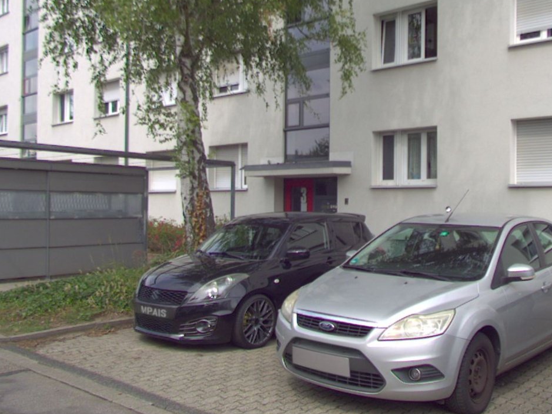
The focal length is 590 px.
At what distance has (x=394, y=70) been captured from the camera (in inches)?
525

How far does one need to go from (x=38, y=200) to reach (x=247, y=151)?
6.49 m

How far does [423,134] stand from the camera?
13.1 m

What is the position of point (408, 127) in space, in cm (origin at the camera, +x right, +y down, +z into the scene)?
(301, -174, 1305)

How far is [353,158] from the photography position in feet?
46.4

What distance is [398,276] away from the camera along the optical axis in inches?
195

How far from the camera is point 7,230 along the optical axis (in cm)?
1143

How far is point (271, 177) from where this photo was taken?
15.3 m

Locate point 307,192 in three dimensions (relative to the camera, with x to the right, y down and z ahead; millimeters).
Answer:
(854, -394, 15701)

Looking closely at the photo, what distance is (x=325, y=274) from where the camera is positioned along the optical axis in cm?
525

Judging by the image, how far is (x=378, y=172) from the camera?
13.9 metres

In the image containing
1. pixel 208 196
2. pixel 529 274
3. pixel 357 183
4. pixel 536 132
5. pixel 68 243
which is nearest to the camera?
pixel 529 274

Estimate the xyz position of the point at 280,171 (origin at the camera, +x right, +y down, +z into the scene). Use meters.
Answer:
(0.13, -0.87, 14.89)

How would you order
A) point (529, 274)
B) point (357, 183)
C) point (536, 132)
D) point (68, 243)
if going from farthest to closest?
1. point (357, 183)
2. point (68, 243)
3. point (536, 132)
4. point (529, 274)

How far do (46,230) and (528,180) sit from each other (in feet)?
31.5

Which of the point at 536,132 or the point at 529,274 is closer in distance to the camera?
the point at 529,274

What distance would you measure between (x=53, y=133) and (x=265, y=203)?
12.8m

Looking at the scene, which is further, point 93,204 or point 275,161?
point 275,161

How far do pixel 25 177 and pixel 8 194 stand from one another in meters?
0.44

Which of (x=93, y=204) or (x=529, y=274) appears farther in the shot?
(x=93, y=204)

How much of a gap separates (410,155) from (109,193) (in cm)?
680

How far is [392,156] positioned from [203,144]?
6.26 meters

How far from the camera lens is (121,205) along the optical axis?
13058 mm
